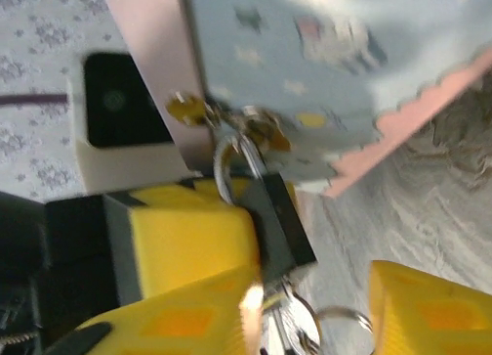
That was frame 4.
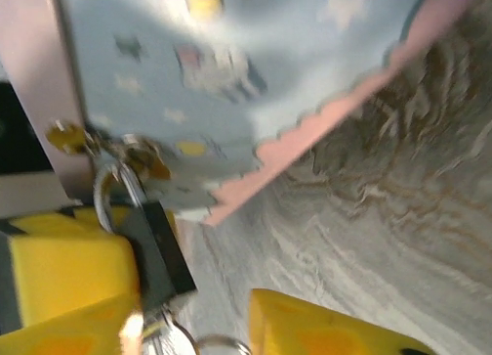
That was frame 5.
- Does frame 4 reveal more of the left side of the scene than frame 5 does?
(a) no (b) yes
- (b)
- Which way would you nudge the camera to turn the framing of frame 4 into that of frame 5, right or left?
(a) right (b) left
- (a)
